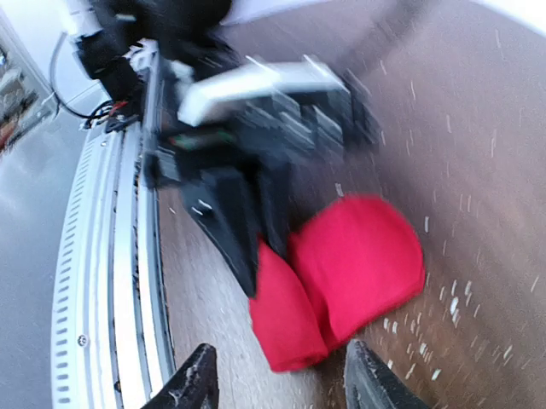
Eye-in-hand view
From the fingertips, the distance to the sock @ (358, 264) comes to 9.5 cm.
